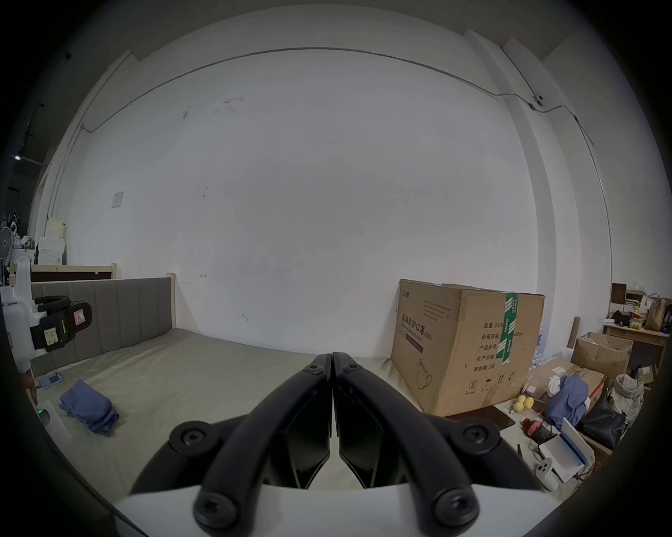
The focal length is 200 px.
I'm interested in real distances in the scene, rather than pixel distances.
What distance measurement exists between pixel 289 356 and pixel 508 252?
1.692 metres

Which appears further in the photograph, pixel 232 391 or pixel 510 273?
pixel 510 273

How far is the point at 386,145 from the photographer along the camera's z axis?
3.724 ft

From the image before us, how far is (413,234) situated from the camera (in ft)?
3.738

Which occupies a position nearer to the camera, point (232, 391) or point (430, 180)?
point (232, 391)

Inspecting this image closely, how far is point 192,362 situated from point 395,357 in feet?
3.578

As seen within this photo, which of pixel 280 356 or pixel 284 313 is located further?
pixel 284 313

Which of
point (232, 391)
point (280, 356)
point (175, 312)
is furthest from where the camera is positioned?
point (175, 312)

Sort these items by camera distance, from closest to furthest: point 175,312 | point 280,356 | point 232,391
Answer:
point 232,391 < point 280,356 < point 175,312

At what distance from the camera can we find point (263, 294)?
3.703ft

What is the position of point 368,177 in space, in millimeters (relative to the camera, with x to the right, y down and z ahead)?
(199, -569, 1136)

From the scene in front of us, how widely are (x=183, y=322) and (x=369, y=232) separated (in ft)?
4.648

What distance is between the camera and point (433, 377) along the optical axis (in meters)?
0.617

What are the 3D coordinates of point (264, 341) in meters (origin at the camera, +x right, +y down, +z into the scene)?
(-0.445, 0.446, 1.126)

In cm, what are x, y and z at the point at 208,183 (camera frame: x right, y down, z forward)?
(-89.7, -60.1, 112.3)

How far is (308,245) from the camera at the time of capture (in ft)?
3.718

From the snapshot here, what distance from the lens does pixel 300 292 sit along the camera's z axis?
113.2cm

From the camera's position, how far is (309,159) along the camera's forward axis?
1135mm

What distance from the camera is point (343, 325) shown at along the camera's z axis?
3.727 ft

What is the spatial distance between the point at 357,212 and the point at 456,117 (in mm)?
1258

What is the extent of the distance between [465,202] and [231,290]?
1644 millimetres

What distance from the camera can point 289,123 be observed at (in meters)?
1.135

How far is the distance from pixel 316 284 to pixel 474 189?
128.7 cm
